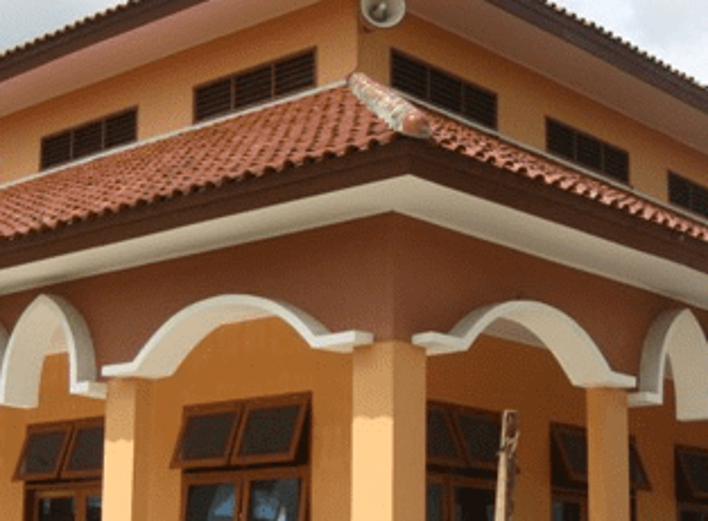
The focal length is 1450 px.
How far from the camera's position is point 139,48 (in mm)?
13935

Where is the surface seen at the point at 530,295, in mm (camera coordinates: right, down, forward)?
(1308, 261, 10790)

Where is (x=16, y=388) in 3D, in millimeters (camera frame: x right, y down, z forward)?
(-2889, 1095, 12406)

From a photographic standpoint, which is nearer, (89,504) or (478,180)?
(478,180)

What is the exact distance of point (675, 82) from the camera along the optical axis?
48.5 ft

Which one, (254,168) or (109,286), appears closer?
(254,168)

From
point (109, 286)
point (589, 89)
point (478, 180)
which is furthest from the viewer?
point (589, 89)

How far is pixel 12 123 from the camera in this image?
15959mm

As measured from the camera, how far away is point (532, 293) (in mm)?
10830

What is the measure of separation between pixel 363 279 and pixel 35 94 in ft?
22.4

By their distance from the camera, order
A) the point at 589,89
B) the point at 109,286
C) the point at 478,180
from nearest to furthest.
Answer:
1. the point at 478,180
2. the point at 109,286
3. the point at 589,89

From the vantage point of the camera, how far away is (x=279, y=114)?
12.1 meters

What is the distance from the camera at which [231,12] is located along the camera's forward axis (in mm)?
13012

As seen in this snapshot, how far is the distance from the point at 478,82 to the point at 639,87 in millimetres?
2200

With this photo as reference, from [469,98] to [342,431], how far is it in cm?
326

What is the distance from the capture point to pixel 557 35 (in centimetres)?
1338

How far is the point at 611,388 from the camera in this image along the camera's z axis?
11435 mm

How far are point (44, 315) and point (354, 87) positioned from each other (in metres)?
3.24

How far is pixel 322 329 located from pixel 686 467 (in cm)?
800

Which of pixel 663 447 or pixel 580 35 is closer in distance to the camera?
pixel 580 35

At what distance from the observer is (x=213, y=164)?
1083 cm

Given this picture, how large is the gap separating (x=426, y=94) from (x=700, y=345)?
3.22 m

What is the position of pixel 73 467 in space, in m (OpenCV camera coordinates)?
(-2.91, 2.15, 15.01)
